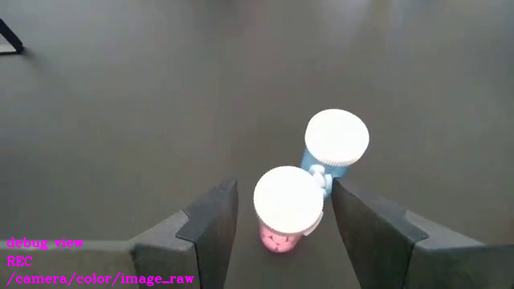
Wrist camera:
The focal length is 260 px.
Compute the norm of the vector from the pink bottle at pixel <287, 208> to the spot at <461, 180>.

approximately 5.8 inches

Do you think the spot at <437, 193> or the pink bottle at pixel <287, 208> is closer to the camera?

the pink bottle at pixel <287, 208>

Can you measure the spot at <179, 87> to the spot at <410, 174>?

approximately 7.3 inches

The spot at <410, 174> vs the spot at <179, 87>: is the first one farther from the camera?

nope

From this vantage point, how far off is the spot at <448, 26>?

approximately 10.3 inches

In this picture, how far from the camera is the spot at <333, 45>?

approximately 9.5 inches

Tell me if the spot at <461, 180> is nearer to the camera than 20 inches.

yep

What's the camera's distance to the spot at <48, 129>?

approximately 7.6 inches

